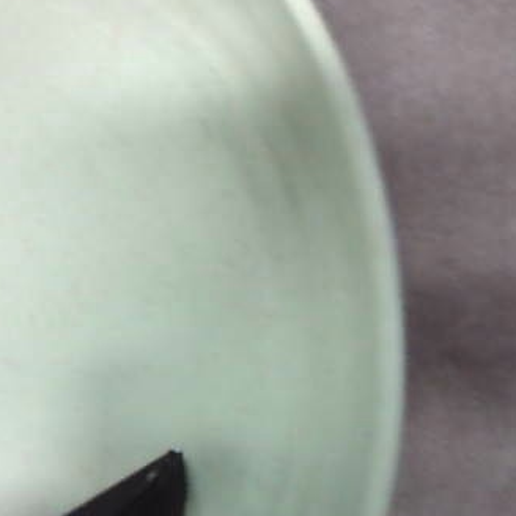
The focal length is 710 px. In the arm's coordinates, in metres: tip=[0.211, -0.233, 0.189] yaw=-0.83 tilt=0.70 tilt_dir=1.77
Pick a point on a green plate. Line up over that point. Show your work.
Green plate: at (121, 241)
Spot straight below the gripper: (359, 472)
Offset right in the picture ~ -0.039 m
Offset up in the picture ~ 0.044 m
Picture right, in the arm's axes = (cos(yaw), sin(yaw)) = (cos(-0.83), sin(-0.83)) = (0.675, -0.738)
Picture up, in the arm's axes = (-sin(yaw), cos(yaw)) = (0.738, 0.675)
Move = offset right * picture right + offset up * picture up = -0.039 * (0.675, -0.738) + 0.044 * (0.738, 0.675) = (0.006, 0.058) m
New position = tip + move = (0.211, -0.233) + (0.006, 0.058) = (0.217, -0.175) m
Distance to move = sqrt(0.006**2 + 0.058**2) = 0.058 m
Lined up before the move (within 0.02 m)? 0.058 >= 0.02, so no
